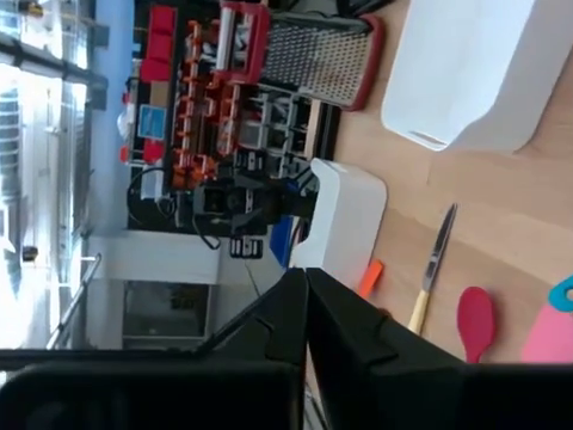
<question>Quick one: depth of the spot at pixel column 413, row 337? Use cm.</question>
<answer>6.7 cm</answer>
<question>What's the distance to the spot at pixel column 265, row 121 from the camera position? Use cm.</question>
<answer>232.0 cm</answer>
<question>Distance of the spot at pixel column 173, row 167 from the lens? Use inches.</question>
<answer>92.6 in</answer>
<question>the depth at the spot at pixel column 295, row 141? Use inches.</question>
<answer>92.7 in</answer>
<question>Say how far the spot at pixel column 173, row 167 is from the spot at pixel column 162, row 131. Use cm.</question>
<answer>23.3 cm</answer>
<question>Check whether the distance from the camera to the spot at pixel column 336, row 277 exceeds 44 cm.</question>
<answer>yes</answer>
